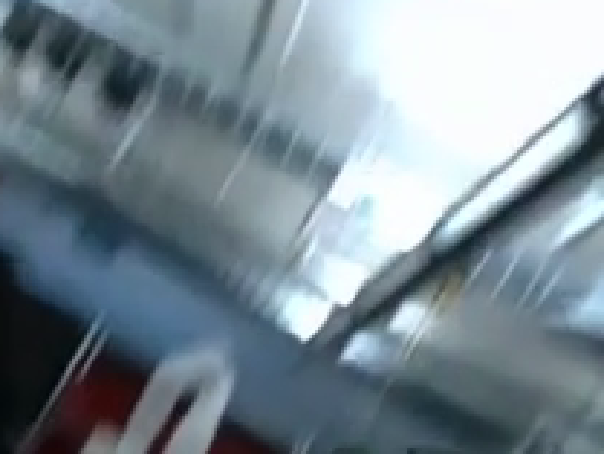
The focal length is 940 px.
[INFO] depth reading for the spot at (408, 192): 3.8 meters
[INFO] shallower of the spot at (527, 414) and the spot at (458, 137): the spot at (458, 137)
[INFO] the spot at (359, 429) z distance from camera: 4.7 meters
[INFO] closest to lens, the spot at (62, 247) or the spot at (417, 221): the spot at (417, 221)
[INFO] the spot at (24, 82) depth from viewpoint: 4.3 meters
